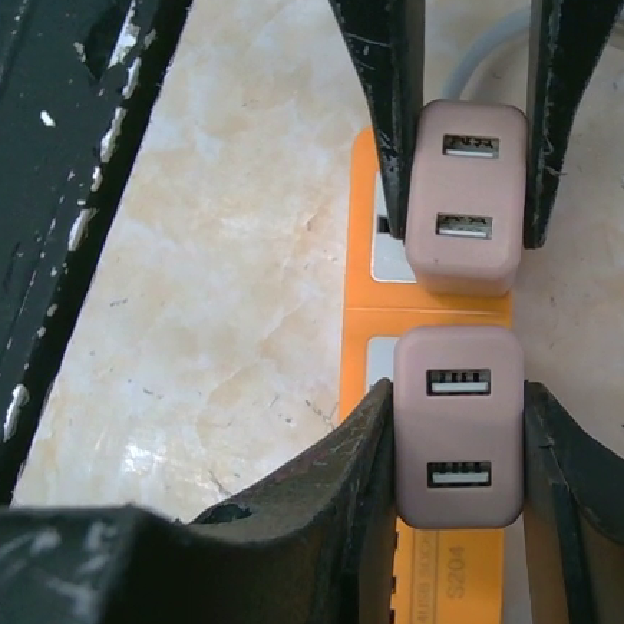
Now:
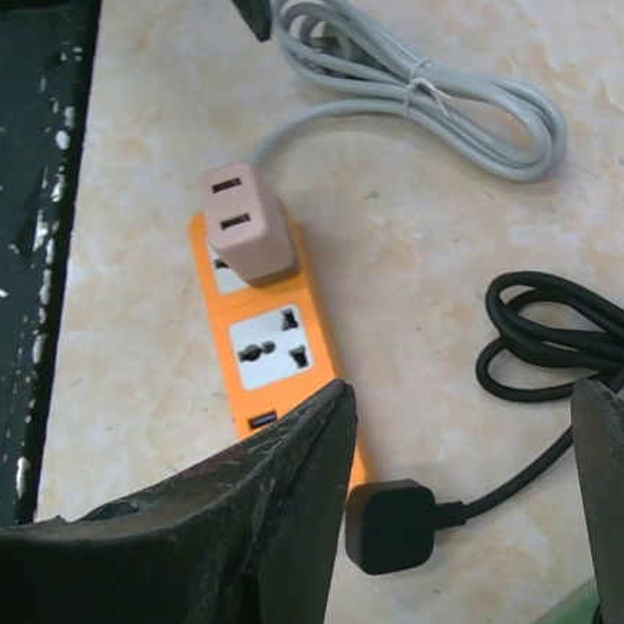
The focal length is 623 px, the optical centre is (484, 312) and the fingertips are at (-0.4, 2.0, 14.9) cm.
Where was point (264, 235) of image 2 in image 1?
[505, 270]
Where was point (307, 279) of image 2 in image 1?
[510, 314]
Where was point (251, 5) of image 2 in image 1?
out of view
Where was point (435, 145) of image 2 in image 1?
out of view
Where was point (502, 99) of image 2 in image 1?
out of view
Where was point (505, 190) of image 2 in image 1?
out of view
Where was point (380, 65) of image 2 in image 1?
out of view
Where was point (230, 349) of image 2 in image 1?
[362, 370]
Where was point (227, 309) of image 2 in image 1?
[375, 305]
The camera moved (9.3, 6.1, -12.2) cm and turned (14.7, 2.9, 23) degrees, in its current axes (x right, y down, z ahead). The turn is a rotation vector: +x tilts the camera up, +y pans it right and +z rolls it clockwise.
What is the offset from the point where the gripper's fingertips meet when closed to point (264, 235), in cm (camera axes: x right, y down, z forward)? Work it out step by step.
In image 1: (505, 270)
Lens distortion: small
Corrected for the turn = (505, 270) rotated by (-14.7, -2.9, -23) degrees = (488, 428)
Shift in x = 488 - 264 = 224 px
Pixels from centre = 488 - 484 = 4 px
Depth = (focal length * move right - pixels from centre * move ahead) / shift = (623 * 9.3 - 4 * (-12.2)) / 224 = (5793.9 - (-48.8)) / 224 = 5842.7 / 224 = 26.1 cm
Right of the camera = (x - centre x) * depth / focal length = (264 - 484) * 26.1 / 623 = -9.2 cm
Down from the camera = (y - centre y) * depth / focal length = (235 - 312) * 26.1 / 623 = -3.2 cm
From the fingertips = (right, down, depth) - fingertips = (-9.2, -3.2, 26.1) - (-0.4, 2.0, 14.9) = (-8.8, -5.2, 11.2) cm
Would closing now pinch that exact spot? no
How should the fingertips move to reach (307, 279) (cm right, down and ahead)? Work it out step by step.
In image 1: (510, 314)
Lens distortion: small
Corrected for the turn = (510, 314) rotated by (-14.7, -2.9, -23) degrees = (511, 469)
Shift in x = 511 - 307 = 204 px
Pixels from centre = 511 - 484 = 27 px
Depth = (focal length * move right - pixels from centre * move ahead) / shift = (623 * 9.3 - 27 * (-12.2)) / 204 = (5793.9 - (-329.4)) / 204 = 6123.3 / 204 = 30.0 cm
Right of the camera = (x - centre x) * depth / focal length = (307 - 484) * 30.0 / 623 = -8.5 cm
Down from the camera = (y - centre y) * depth / focal length = (279 - 312) * 30.0 / 623 = -1.6 cm
From the fingertips = (right, down, depth) - fingertips = (-8.5, -1.6, 30.0) - (-0.4, 2.0, 14.9) = (-8.1, -3.6, 15.1) cm
Would closing now pinch that exact spot? no
